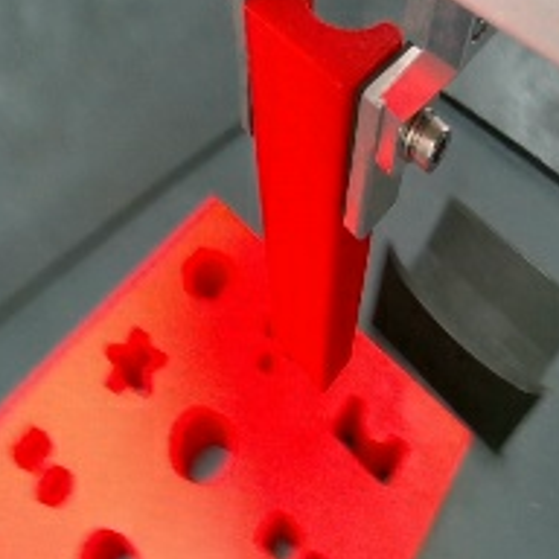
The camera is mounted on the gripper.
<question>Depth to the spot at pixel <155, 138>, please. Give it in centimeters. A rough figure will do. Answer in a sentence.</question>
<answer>The z-distance from the camera to the spot at pixel <155, 138> is 43 cm.</answer>
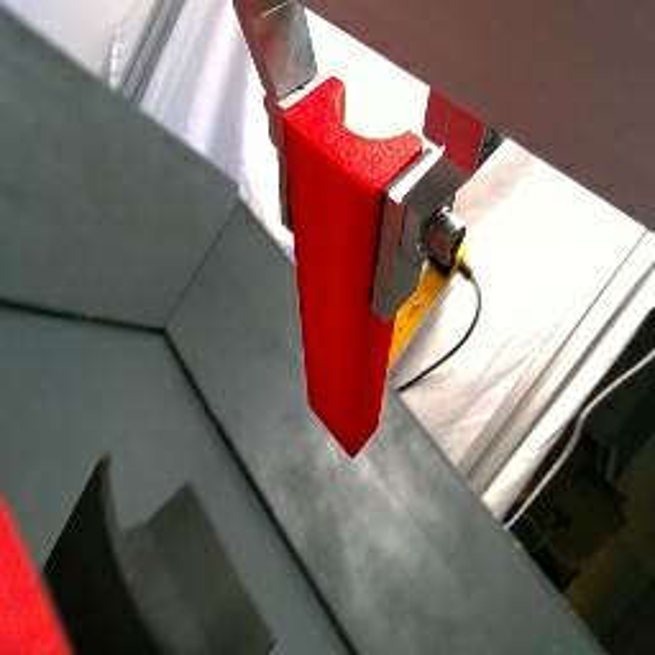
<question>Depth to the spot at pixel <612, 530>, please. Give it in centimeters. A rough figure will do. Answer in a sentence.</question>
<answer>The z-distance from the camera to the spot at pixel <612, 530> is 314 cm.</answer>
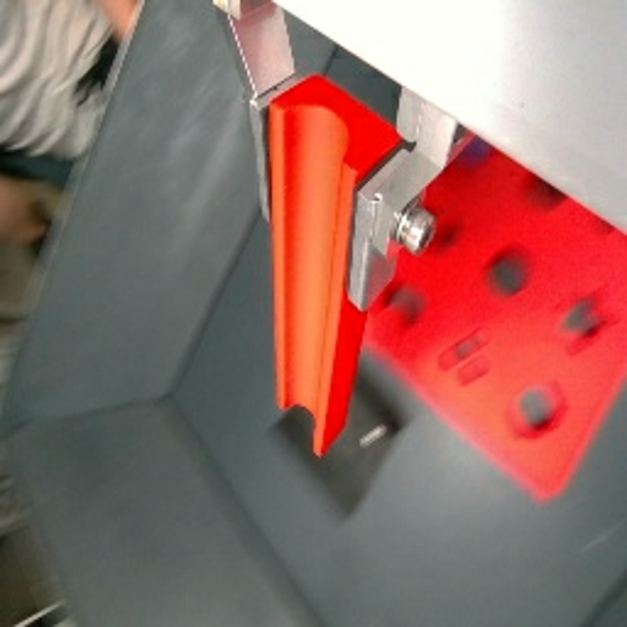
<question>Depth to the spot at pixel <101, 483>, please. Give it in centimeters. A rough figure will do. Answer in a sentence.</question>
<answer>The z-distance from the camera to the spot at pixel <101, 483> is 53 cm.</answer>
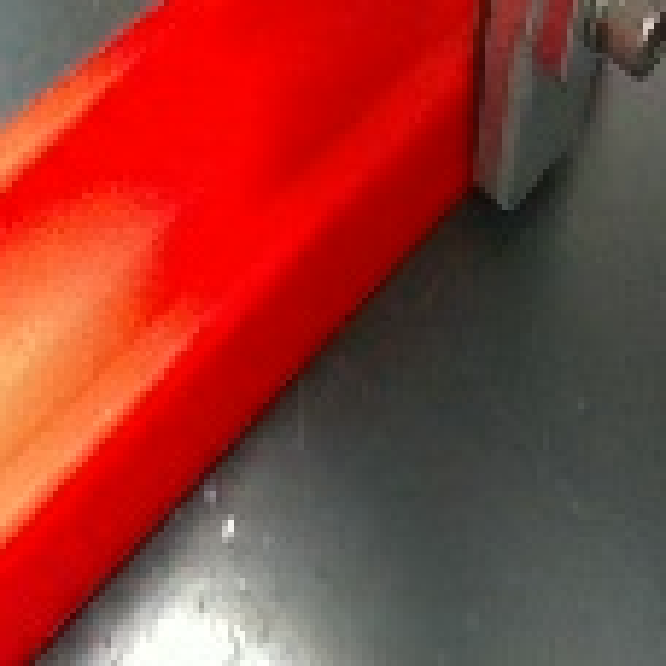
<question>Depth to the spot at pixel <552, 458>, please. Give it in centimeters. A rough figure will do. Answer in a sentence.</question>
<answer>The z-distance from the camera to the spot at pixel <552, 458> is 13 cm.</answer>
